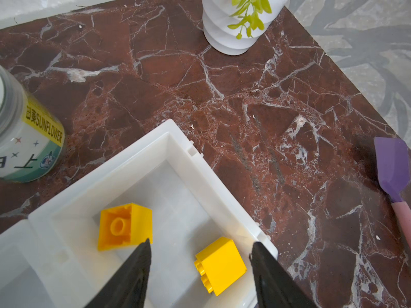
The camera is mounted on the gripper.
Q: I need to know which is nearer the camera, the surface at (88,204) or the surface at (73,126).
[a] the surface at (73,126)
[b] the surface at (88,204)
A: b
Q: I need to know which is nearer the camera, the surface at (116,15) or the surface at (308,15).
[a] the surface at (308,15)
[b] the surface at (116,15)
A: b
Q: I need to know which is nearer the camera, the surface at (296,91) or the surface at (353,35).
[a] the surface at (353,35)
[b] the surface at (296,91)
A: b
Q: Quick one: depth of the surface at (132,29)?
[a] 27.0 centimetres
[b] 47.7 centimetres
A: a
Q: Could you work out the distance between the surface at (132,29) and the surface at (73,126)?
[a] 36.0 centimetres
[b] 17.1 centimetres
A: b
